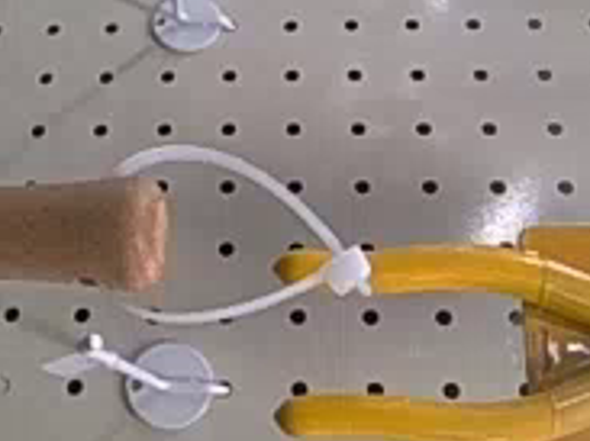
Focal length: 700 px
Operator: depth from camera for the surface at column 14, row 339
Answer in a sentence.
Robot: It's about 26.8 cm away.
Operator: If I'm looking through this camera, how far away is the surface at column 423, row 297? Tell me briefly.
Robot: Around 28.7 cm.
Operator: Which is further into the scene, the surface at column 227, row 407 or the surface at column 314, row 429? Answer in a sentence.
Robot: The surface at column 227, row 407, it's more distant.
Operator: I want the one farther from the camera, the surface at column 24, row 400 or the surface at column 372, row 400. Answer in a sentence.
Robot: The more distant is the surface at column 24, row 400.
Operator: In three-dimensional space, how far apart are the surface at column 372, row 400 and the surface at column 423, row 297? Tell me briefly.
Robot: Looks like 10.9 cm.
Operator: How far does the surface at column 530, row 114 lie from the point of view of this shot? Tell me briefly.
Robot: 32.5 cm from the camera.
